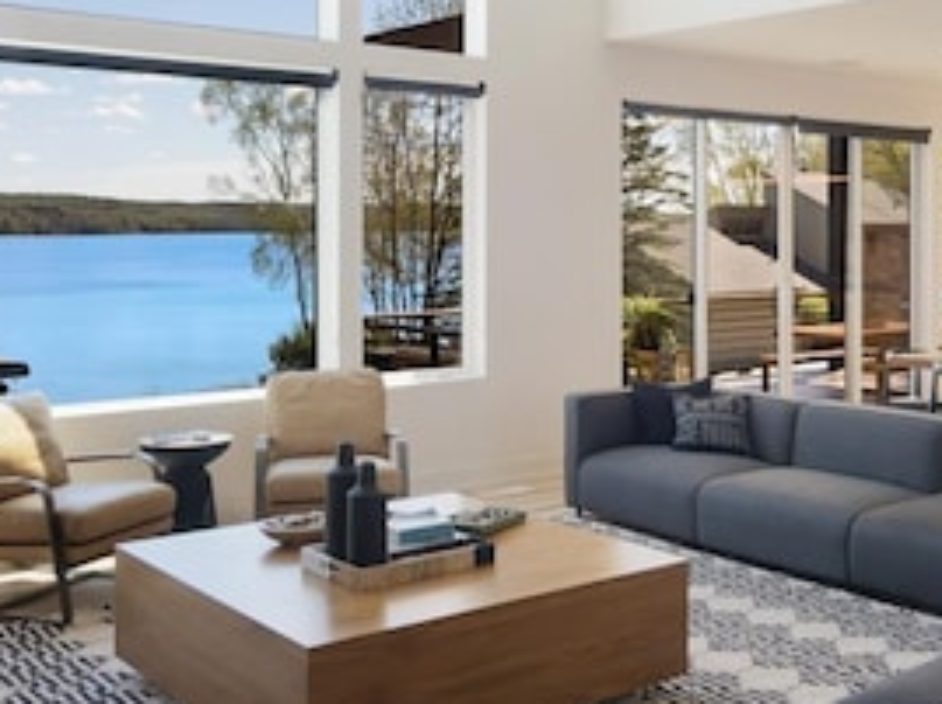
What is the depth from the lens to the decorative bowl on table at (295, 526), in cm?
436.7
